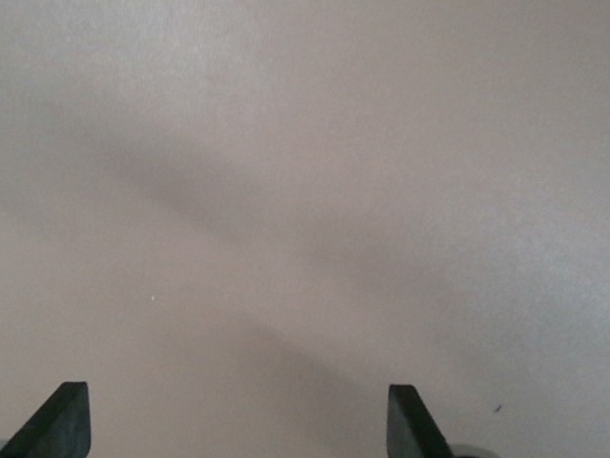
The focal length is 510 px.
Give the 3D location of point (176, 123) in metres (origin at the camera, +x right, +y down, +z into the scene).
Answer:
(-0.069, -0.057, 0.267)

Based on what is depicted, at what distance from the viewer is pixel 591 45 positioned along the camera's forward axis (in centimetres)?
25.9

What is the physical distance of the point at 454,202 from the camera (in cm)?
27.3

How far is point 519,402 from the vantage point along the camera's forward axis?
29.3 cm

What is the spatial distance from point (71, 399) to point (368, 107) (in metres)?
0.196

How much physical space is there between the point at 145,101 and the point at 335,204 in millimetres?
116

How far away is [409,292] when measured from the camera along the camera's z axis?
0.282 metres

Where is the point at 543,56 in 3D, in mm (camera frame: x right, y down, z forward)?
(119, -87, 260)

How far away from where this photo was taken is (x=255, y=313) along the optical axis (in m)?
0.285

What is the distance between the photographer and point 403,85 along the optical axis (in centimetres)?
26.3

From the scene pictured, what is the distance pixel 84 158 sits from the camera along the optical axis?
270 mm

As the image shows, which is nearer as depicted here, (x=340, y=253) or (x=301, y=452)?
(x=340, y=253)

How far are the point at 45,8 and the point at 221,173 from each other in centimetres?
12.8

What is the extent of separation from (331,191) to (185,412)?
15.6cm

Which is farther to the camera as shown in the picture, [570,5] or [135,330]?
[135,330]

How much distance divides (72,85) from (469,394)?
0.277 meters

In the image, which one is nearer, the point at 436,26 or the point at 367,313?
the point at 436,26

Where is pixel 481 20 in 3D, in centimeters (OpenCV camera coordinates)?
(8.8, -10.5, 25.7)

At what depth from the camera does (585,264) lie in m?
0.279

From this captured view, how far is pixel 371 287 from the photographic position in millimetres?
282

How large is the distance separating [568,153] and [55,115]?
27.2 cm
